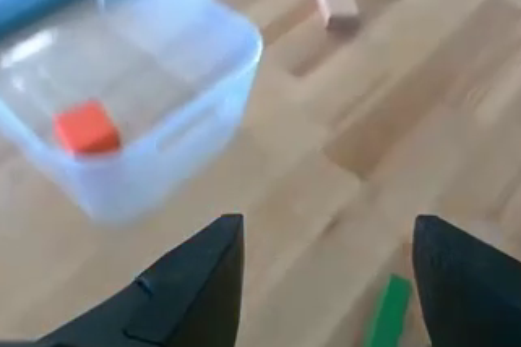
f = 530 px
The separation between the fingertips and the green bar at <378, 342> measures 0.196 m.
